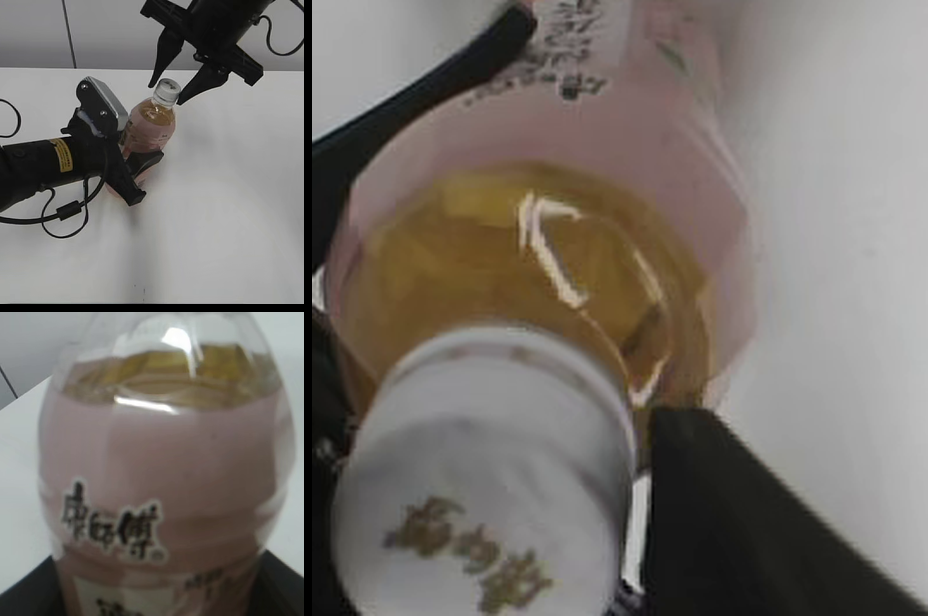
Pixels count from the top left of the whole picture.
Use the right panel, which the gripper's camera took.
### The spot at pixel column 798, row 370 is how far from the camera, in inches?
roughly 13.7 inches

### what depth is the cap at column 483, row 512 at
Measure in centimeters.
roughly 10.4 centimeters

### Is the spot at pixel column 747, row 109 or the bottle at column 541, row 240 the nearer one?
the bottle at column 541, row 240

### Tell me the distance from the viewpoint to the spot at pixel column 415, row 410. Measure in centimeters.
roughly 10.5 centimeters

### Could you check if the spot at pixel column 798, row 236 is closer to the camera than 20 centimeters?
no

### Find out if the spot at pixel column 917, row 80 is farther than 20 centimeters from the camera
yes

